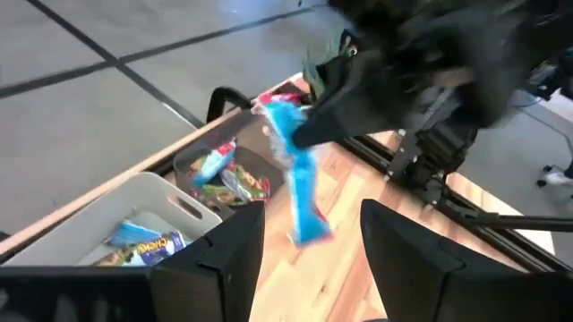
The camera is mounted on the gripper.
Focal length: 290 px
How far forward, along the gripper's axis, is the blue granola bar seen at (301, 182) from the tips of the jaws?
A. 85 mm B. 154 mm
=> A
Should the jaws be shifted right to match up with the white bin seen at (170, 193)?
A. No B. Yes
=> A
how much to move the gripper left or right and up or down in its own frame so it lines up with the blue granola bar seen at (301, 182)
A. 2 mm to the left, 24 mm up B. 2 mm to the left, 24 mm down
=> B
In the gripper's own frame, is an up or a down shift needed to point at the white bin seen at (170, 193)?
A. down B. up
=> A
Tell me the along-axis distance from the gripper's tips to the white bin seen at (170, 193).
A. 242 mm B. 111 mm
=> A
